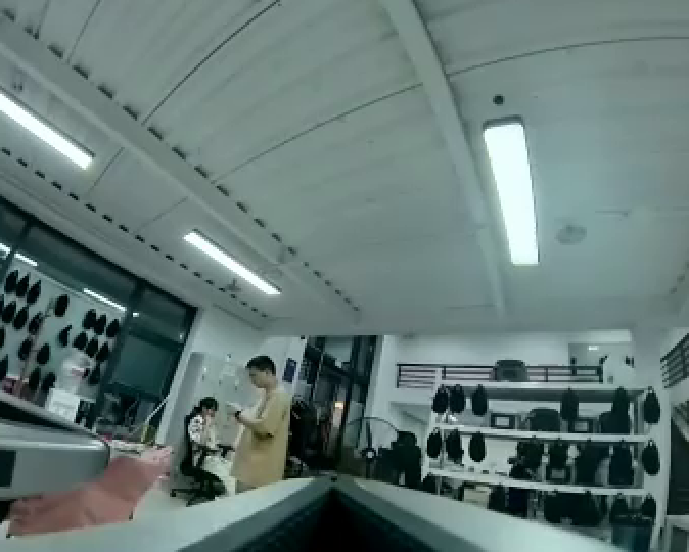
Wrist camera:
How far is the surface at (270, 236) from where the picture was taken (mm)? I'd say 3056 mm.
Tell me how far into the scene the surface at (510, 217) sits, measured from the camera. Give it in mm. About 1770 mm.
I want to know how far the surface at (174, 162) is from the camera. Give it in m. It's about 2.234 m away.
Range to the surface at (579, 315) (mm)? 2894 mm from the camera.
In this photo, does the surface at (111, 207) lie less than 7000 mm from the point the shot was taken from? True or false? true
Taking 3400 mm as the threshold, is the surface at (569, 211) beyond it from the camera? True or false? false
